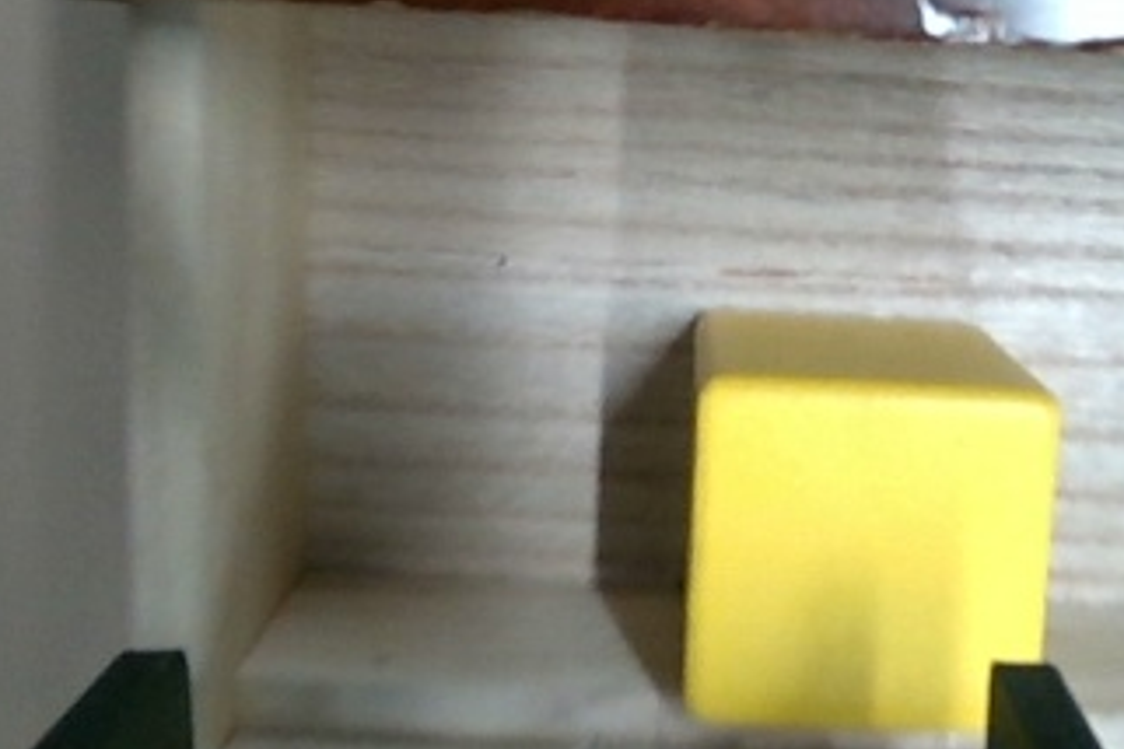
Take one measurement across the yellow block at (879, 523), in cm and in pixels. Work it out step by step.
Physical size ≈ 4.9 cm
Edge pixels: (694, 516), (1051, 531)
Size in the image = √((1051 − 694)² + (531 − 516)²) = 357 px
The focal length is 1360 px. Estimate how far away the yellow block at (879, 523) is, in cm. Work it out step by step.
Distance from the camera = focal length × physical size ÷ size in the image = 1360 × 4.9 ÷ 357 = 18.7 cm
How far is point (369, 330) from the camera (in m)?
0.23
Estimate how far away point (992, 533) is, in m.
0.18
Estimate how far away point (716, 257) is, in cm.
22.9
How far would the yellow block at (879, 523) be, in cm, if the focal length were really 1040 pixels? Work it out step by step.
Distance from the camera = focal length × physical size ÷ size in the image = 1040 × 4.9 ÷ 357 = 14.3 cm
